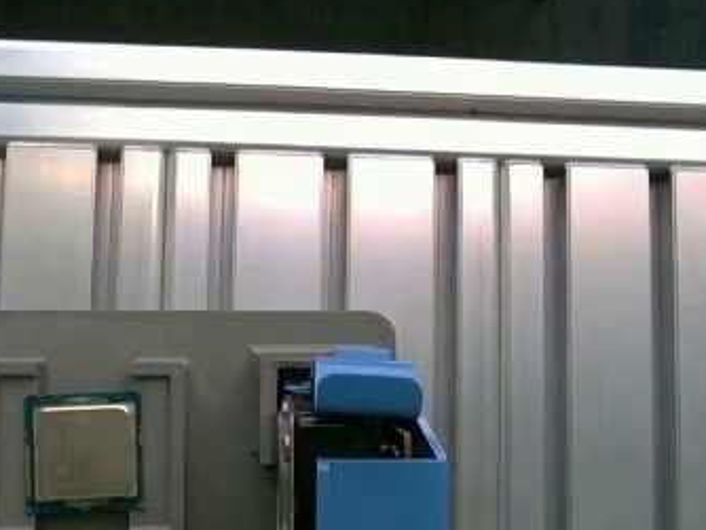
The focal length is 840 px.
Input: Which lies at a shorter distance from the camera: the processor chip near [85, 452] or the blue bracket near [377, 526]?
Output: The blue bracket.
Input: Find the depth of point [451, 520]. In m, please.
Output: 0.29 m.
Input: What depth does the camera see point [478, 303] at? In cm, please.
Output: 30 cm.
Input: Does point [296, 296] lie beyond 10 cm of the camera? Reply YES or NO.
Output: YES.
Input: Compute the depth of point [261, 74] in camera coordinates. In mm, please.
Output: 297 mm.
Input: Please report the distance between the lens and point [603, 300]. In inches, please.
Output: 12 in.
